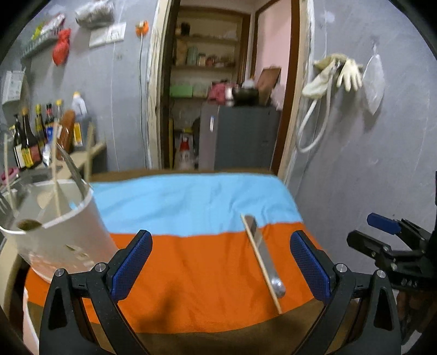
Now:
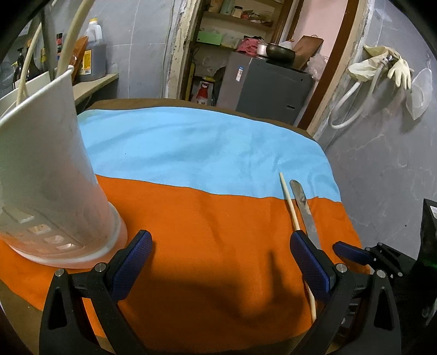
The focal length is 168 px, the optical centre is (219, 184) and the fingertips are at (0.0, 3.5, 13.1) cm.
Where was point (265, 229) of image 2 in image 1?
[222, 257]
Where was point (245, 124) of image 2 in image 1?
[206, 181]
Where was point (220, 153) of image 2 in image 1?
[187, 206]
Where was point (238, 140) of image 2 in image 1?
[201, 194]
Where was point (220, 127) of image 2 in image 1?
[186, 187]
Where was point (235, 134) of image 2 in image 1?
[198, 190]
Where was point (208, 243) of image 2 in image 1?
[179, 272]
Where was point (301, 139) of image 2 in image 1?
[257, 180]
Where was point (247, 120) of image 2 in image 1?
[207, 177]
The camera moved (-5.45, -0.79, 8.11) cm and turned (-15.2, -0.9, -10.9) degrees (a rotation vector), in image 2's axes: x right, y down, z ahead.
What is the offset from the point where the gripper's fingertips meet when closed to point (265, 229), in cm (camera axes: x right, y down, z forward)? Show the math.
In image 1: (222, 257)
Lens distortion: too large to triangulate
Depth ~ 16.3 cm
Right of the camera ~ 4.8 cm
Down from the camera ~ 4.6 cm
From the fingertips = (right, down, depth) - fingertips = (4.8, 4.6, 16.3) - (0.0, 3.5, 13.1) = (4.8, 1.1, 3.2) cm
Is that point where the fingertips would close? no
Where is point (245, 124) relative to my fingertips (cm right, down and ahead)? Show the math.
In image 1: (206, 181)
Lens distortion: too large to triangulate
Depth ~ 25.9 cm
Right of the camera ~ 4.3 cm
Down from the camera ~ -9.7 cm
From the fingertips = (right, down, depth) - fingertips = (4.3, -9.7, 25.9) - (0.0, 3.5, 13.1) = (4.3, -13.2, 12.8) cm
Is that point where the fingertips would close? no
